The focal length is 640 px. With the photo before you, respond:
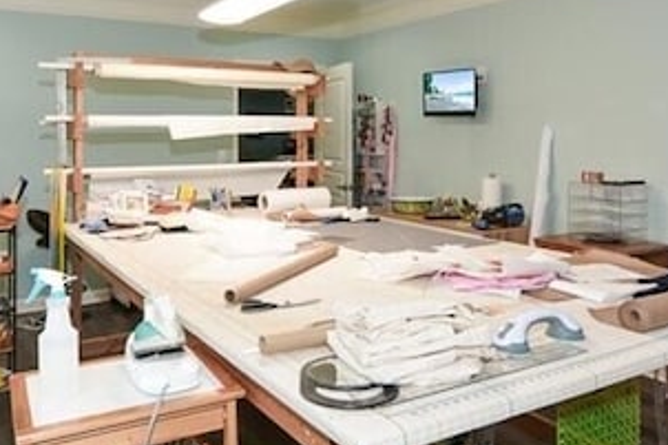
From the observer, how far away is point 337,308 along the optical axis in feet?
5.27

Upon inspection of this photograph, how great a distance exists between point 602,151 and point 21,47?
4071 millimetres

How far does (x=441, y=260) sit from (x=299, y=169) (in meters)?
1.86

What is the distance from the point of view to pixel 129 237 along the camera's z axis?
2.81 m

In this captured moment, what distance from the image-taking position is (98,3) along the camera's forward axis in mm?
4785

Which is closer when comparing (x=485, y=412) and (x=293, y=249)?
(x=485, y=412)

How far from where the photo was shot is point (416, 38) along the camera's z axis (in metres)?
5.10

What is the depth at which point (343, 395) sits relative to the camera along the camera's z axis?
1.21 metres

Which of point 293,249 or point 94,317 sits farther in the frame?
point 94,317

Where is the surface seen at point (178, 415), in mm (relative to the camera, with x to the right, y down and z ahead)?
(-346, 414, 1477)

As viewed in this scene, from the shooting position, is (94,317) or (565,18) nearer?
(565,18)

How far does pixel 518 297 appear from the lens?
1860 millimetres

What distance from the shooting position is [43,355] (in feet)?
5.04

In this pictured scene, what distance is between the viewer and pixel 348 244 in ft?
8.72

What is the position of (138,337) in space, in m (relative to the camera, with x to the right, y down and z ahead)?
(-0.47, 0.27, 1.58)

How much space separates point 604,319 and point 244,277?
40.3 inches

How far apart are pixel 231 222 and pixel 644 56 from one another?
2.44 m

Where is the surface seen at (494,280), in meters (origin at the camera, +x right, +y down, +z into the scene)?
(0.47, 0.16, 1.96)

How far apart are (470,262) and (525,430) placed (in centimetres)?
109

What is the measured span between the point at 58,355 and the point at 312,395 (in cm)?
68

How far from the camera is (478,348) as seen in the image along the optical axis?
1385mm

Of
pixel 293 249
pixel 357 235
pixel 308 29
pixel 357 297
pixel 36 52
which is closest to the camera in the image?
pixel 357 297

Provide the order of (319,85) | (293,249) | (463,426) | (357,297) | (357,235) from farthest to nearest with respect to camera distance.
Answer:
(319,85)
(357,235)
(293,249)
(357,297)
(463,426)
